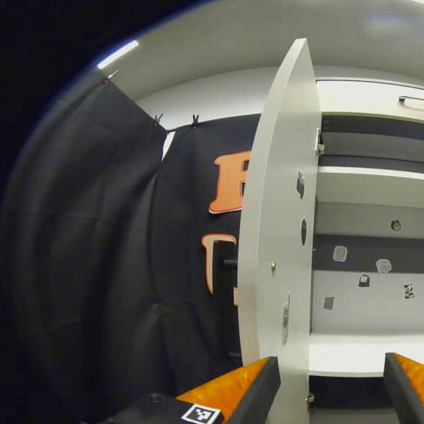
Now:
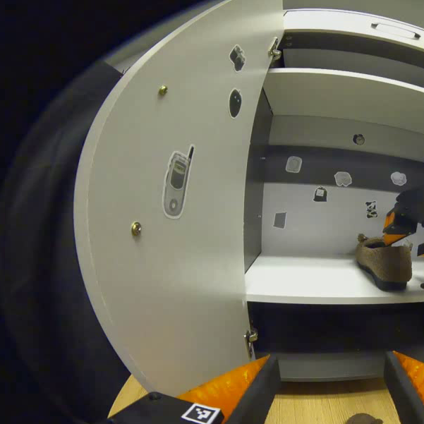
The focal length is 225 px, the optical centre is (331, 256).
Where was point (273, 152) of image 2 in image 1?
[321, 242]
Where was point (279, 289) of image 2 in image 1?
[335, 369]
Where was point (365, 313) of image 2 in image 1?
hidden
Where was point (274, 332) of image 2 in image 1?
[323, 397]
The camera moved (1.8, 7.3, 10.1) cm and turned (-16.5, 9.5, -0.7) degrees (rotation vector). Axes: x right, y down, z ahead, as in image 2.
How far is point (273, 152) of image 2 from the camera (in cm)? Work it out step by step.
Same point in image 1: (321, 242)
Lens distortion: too large to triangulate
Estimated depth ≈ 55.7 cm
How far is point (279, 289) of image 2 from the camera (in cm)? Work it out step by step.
Same point in image 1: (335, 369)
Lens distortion: too large to triangulate
Estimated depth ≈ 35.4 cm
